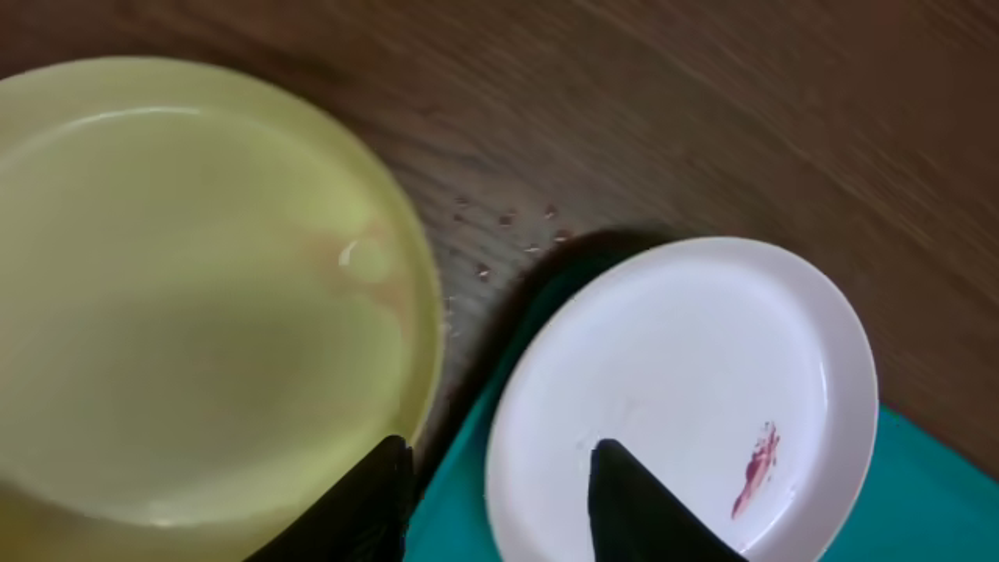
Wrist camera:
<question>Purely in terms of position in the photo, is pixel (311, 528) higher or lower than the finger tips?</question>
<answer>lower</answer>
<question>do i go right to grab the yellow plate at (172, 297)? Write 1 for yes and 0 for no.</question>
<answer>0</answer>
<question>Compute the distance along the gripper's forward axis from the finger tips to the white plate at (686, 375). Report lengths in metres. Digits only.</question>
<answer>0.119</answer>
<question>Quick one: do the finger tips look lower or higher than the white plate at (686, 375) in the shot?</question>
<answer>lower</answer>
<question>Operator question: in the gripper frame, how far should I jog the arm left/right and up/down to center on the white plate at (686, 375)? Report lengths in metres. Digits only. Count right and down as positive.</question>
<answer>(0.084, 0.068)</answer>
